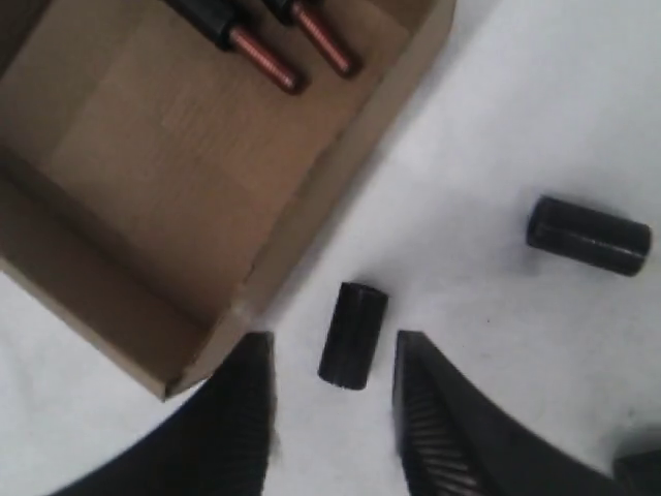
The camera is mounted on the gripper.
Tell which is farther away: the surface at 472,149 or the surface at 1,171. The surface at 1,171.
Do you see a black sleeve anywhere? Yes.
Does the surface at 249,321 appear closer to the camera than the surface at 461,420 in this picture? No.
